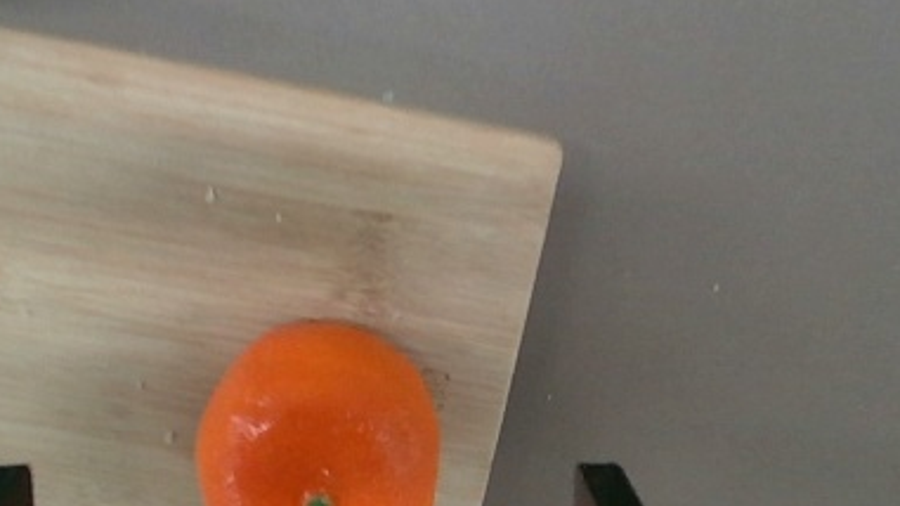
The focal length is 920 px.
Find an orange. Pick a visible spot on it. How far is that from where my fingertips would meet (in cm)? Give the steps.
Where the fingertips would meet: at (306, 484), depth ≈ 16.4 cm
Orange: at (317, 448), depth ≈ 25.6 cm
Ahead = object depth − fingertip depth = 25.6 − 16.4 = 9.2 cm
Right of the fingertips ≈ -0.3 cm
Down from the fingertips ≈ 2.5 cm
Straight-line distance = √(ahead² + right² + down²) = √(9.2² + (-0.3)² + 2.5²) = 9.5 cm
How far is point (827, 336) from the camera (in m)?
0.330
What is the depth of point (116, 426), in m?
0.311
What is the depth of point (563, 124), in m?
0.315
